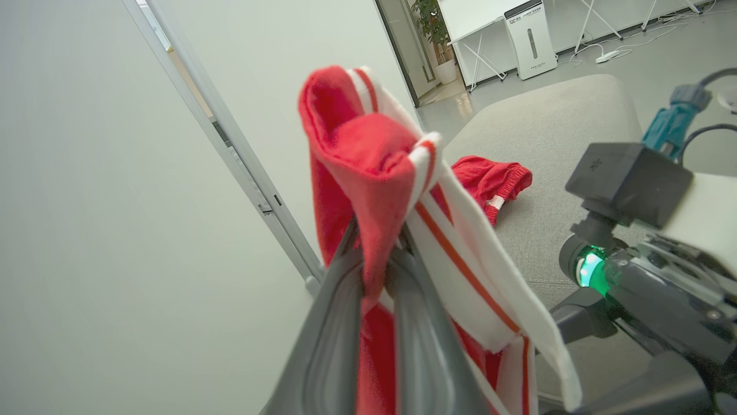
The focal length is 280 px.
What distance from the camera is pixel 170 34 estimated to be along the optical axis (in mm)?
636

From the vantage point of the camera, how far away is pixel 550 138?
0.653 m

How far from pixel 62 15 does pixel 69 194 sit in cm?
34.4

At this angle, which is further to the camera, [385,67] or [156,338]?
[385,67]

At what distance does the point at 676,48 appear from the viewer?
6.464 feet

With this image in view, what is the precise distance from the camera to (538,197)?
0.482 m

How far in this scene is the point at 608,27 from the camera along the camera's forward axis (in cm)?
268.8

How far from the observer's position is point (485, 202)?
464mm

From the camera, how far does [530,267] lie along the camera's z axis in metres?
0.394

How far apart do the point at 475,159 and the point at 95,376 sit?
2.567ft

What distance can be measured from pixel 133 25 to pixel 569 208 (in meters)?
0.921

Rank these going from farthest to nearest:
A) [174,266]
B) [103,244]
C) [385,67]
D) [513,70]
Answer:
1. [513,70]
2. [385,67]
3. [174,266]
4. [103,244]

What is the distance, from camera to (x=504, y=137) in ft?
2.516

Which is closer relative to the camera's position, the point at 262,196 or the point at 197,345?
the point at 197,345

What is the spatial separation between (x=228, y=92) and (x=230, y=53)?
113 millimetres

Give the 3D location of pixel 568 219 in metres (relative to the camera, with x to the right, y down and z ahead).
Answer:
(0.296, 0.029, 0.414)

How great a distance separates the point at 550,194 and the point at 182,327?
772 millimetres

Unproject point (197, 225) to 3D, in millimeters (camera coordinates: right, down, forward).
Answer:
(-394, 60, 645)

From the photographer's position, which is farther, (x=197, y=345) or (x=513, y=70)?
(x=513, y=70)

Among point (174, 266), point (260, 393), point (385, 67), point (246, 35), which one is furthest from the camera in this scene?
point (385, 67)

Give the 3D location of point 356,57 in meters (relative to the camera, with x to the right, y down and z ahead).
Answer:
(-0.050, -0.579, 1.146)

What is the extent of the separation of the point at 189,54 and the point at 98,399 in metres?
0.737

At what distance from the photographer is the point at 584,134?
60.9cm
